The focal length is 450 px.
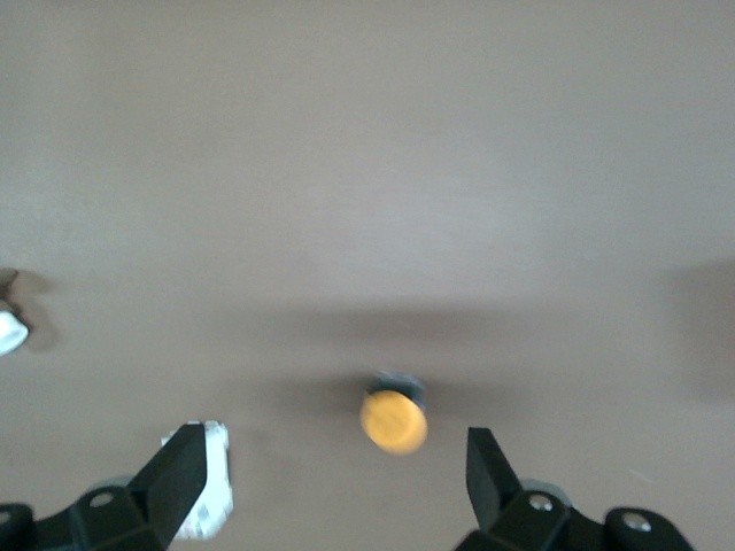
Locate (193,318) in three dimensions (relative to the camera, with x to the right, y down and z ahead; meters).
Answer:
(-0.158, 0.037, 0.397)

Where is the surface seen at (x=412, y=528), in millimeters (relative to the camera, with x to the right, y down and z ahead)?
(37, 217, 381)

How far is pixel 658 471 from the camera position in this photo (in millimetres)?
359

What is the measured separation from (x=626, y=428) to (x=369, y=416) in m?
0.219

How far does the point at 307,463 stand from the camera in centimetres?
38.9

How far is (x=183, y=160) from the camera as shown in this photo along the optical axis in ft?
1.295

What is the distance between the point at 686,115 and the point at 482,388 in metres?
0.274

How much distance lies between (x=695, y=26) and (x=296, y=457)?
18.97 inches

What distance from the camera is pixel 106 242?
40.4 centimetres

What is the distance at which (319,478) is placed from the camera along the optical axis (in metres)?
0.389

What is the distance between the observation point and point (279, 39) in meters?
0.383

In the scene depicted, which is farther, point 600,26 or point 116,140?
point 116,140

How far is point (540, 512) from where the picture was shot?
101mm

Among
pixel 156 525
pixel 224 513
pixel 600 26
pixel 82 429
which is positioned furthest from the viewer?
pixel 82 429

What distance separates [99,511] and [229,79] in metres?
0.373

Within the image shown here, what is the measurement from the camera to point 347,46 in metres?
0.377

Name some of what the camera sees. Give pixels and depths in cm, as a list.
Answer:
- cap (392,420): 30.2 cm

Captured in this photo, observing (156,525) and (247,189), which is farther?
(247,189)
